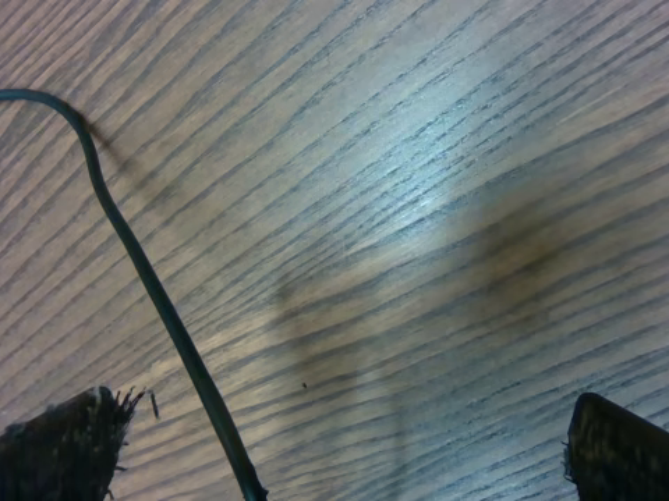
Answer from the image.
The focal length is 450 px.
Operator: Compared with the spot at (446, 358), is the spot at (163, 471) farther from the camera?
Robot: yes
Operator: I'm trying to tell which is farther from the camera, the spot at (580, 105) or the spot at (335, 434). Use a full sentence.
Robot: Between the spot at (580, 105) and the spot at (335, 434), the greater distance from the camera belongs to the spot at (335, 434).
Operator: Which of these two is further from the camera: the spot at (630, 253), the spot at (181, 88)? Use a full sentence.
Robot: Between the spot at (630, 253) and the spot at (181, 88), the one lying at greater depth is the spot at (181, 88).
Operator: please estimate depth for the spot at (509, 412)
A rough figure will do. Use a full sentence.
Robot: The depth at the spot at (509, 412) is 14 centimetres.
